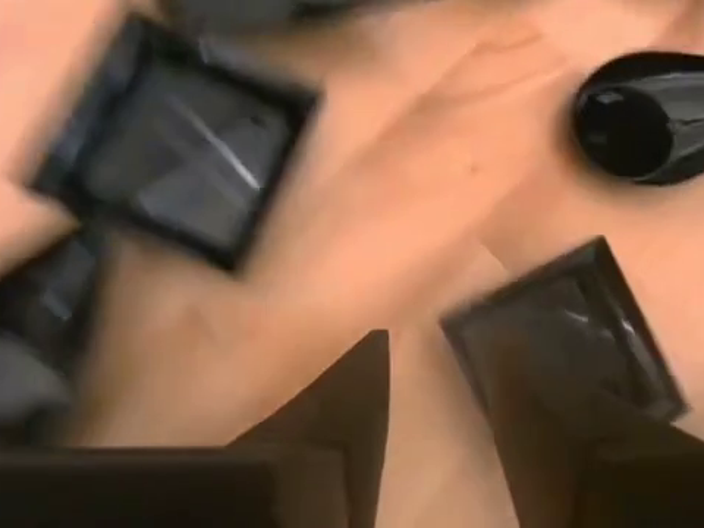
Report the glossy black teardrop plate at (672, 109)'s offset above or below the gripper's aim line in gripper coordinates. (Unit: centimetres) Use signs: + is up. 4.9
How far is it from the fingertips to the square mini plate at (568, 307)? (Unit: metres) 0.059
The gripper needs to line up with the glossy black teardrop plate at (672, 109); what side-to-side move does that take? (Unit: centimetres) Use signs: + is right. 8.7
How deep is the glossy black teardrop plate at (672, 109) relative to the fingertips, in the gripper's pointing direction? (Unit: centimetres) 8.1
